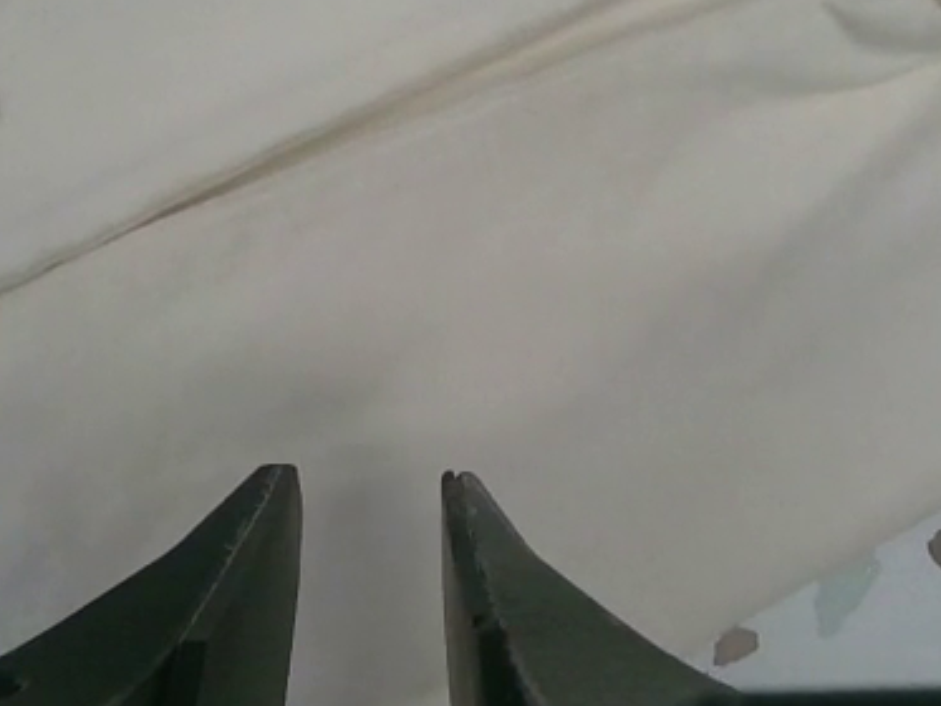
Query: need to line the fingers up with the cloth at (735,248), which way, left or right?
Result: right
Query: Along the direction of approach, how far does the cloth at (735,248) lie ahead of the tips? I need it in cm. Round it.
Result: 6 centimeters
